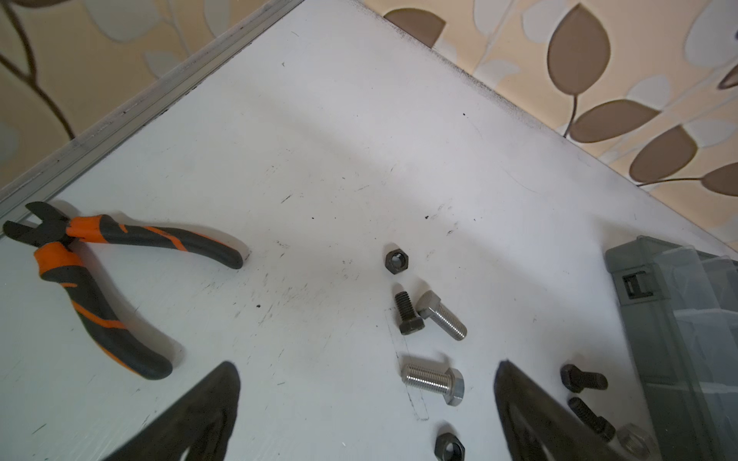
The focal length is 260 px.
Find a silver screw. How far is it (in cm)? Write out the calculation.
Location: (429, 306)
Opposite edges: (420, 297), (462, 339)
Apparent span = √((462 − 420)² + (339 − 297)²) = 59 px
Actual span ≈ 5.4 cm
Depth = focal length × actual span / apparent span = 260 × 5.4 / 59 = 23.8 cm
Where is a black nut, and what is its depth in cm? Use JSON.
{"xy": [396, 260], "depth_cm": 26.1}
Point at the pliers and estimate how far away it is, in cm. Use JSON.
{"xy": [62, 267], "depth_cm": 17.5}
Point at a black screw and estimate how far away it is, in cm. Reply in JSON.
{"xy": [577, 380], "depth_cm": 25.4}
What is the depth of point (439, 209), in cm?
30.4
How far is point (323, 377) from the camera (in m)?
0.209
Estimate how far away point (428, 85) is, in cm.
38.2
